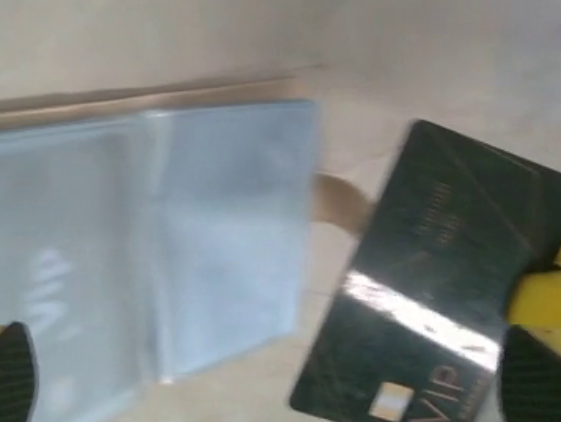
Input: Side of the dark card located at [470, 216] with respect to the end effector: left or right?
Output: right
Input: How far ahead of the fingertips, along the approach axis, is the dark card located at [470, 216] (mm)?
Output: 66
